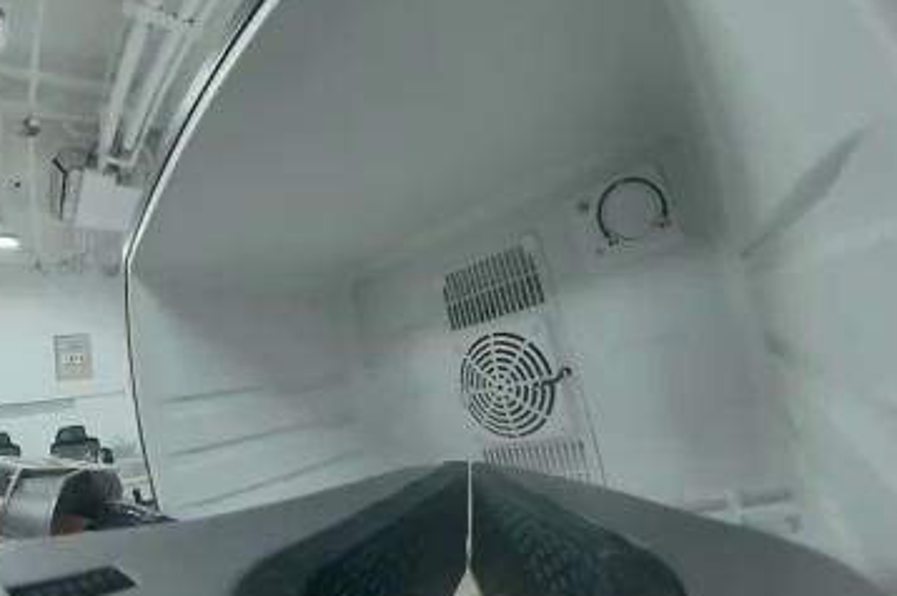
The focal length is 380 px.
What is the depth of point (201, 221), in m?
0.204
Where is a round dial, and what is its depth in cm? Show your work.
Location: (632, 211)
Edge pixels: (598, 219), (665, 197)
Size in the image = √((665 − 598)² + (219 − 197)²) = 71 px
True size ≈ 4.5 cm
Distance = focal length × true size ÷ size in the image = 380 × 4.5 ÷ 71 = 24.1 cm
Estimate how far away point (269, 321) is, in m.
0.313
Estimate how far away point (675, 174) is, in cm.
21.3
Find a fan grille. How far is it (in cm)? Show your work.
Location: (504, 381)
Edge pixels: (468, 348), (547, 421)
Size in the image = √((547 − 468)² + (421 − 348)²) = 108 px
True size ≈ 8.1 cm
Distance = focal length × true size ÷ size in the image = 380 × 8.1 ÷ 108 = 28.5 cm
